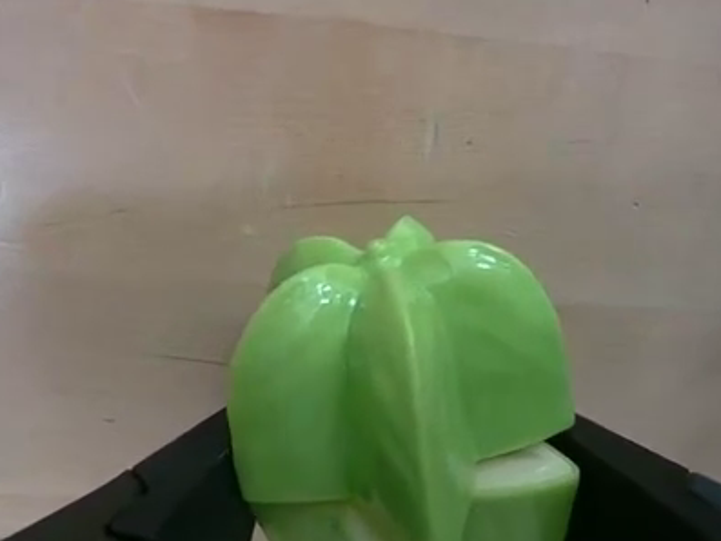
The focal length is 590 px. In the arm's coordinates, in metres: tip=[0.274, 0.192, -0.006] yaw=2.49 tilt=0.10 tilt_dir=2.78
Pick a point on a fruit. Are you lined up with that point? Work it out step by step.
Fruit: pixel (396, 438)
Spot straight below the gripper: (401, 427)
Error right in the image ≈ -0.006 m
Error up in the image ≈ 0.014 m
Image right, in the arm's axes = (cos(yaw), sin(yaw)) = (cos(2.49), sin(2.49)) = (-0.795, 0.606)
Image up, in the arm's axes = (-sin(yaw), cos(yaw)) = (-0.606, -0.795)
Move = error right × image right + error up × image up = -0.006 × (-0.795, 0.606) + 0.014 × (-0.606, -0.795) = (-0.004, -0.015) m
Goal = tip + move = (0.274, 0.192) + (-0.004, -0.015) = (0.270, 0.177) m
Distance to move = √((-0.004)² + (-0.015)²) = 0.016 m
Lined up (within 0.02 m)? 0.016 < 0.02, so yes
